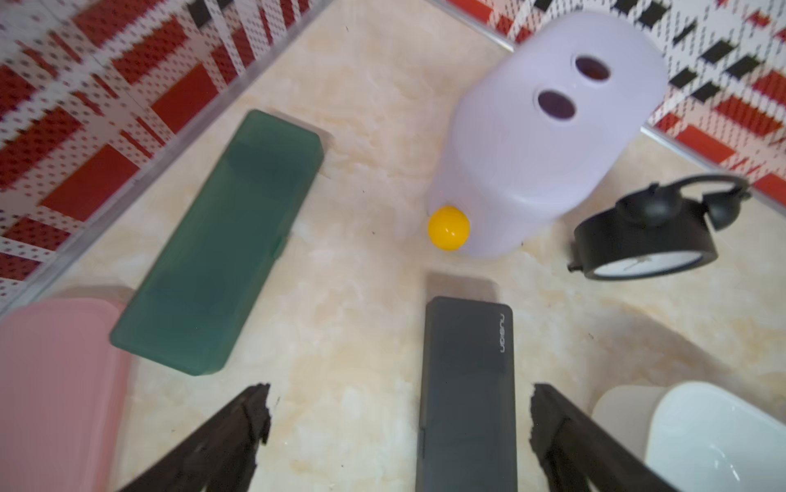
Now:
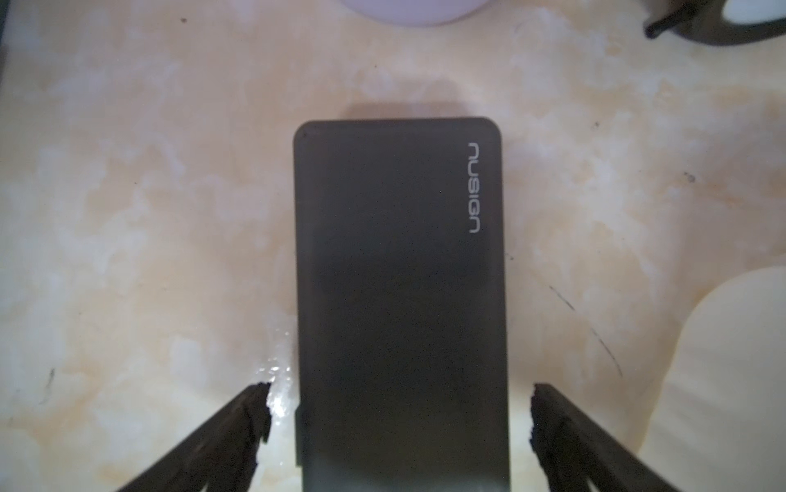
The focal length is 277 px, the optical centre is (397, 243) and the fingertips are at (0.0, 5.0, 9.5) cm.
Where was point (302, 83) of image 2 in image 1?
[422, 269]
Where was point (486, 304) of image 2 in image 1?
[506, 385]
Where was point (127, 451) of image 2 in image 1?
[309, 452]
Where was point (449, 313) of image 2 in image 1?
[491, 387]
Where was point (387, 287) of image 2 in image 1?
[465, 372]
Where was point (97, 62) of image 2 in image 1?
[332, 244]
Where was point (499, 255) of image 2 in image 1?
[512, 364]
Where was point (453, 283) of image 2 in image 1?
[493, 374]
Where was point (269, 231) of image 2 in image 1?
[400, 336]
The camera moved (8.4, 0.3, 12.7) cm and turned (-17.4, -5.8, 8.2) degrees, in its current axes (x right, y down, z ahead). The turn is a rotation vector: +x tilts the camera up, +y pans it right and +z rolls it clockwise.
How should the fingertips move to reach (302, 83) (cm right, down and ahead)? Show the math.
Match in image 1: (422, 269)
Lens distortion: small
Corrected for the turn = (422, 269) rotated by (17.4, 5.8, -8.2) degrees = (449, 178)
Disparity in x = 449 - 302 = 147 px
Pixels from centre = 449 - 397 = 52 px
Depth = (focal length × move right - pixels from centre × move ahead) / disparity = (277 × 8.4 - 52 × 12.7) / 147 = (2326.8 - 660.4) / 147 = 1666.4 / 147 = 11.3 cm
Right of the camera ≈ -3.9 cm
Down from the camera ≈ -6.1 cm
Offset = (right, down, depth) - fingertips = (-3.9, -6.1, 11.3) - (0.0, 5.0, 9.5) = (-3.9, -11.1, 1.8) cm
Between the fingers? no
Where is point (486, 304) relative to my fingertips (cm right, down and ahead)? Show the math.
Match in image 1: (506, 385)
Lens distortion: small
Corrected for the turn = (506, 385) rotated by (17.4, 5.8, -8.2) degrees = (541, 277)
Disparity in x = 541 - 486 = 55 px
Pixels from centre = 541 - 397 = 144 px
Depth = (focal length × move right - pixels from centre × move ahead) / disparity = (277 × 8.4 - 144 × 12.7) / 55 = (2326.8 - 1828.8) / 55 = 498 / 55 = 9.1 cm
Right of the camera = (x - centre x) × depth / focal length = (486 - 397) × 9.1 / 277 = 2.9 cm
Down from the camera = (y - centre y) × depth / focal length = (304 - 243) × 9.1 / 277 = 2.0 cm
Offset = (right, down, depth) - fingertips = (2.9, 2.0, 9.1) - (0.0, 5.0, 9.5) = (2.9, -3.0, -0.4) cm
Between the fingers? no
